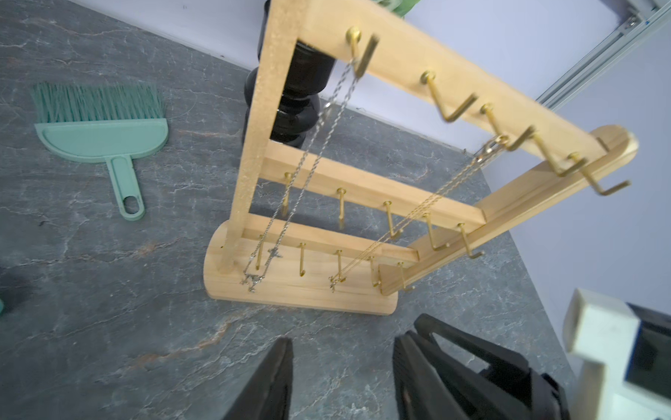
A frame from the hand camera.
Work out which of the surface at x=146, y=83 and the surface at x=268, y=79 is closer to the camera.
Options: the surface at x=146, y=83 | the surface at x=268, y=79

the surface at x=268, y=79

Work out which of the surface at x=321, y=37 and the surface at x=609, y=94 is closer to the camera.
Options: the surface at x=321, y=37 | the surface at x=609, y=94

the surface at x=321, y=37

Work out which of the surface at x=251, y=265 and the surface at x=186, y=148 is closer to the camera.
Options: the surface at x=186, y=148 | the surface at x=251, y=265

the surface at x=251, y=265

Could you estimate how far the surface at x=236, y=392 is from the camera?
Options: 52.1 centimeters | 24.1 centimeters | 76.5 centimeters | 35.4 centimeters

24.1 centimeters

